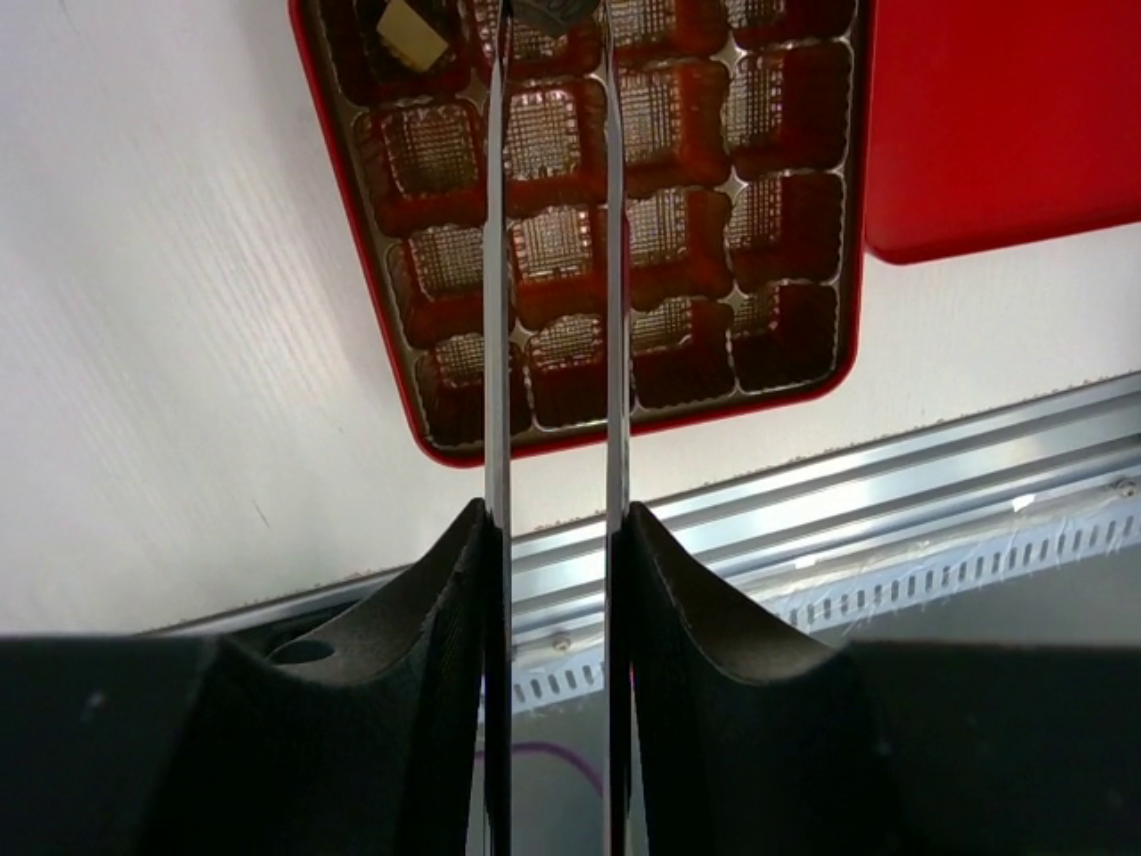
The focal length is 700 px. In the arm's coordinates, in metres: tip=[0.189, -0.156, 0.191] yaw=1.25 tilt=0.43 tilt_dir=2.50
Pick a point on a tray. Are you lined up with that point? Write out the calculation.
Tray: at (742, 93)
Where the gripper would land: (500, 289)
Error right in the image ≈ 0.085 m
Error up in the image ≈ 0.080 m
Image right, in the arm's axes = (cos(yaw), sin(yaw)) = (cos(1.25), sin(1.25)) = (0.315, 0.949)
Image up, in the arm's axes = (-sin(yaw), cos(yaw)) = (-0.949, 0.315)
Move = error right × image right + error up × image up = 0.085 × (0.315, 0.949) + 0.080 × (-0.949, 0.315) = (-0.049, 0.106) m
Target = tip + move = (0.189, -0.156) + (-0.049, 0.106) = (0.140, -0.050) m
Distance to move = √((-0.049)² + 0.106²) = 0.117 m
Lined up (within 0.02 m)? 0.117 ≥ 0.02, so no
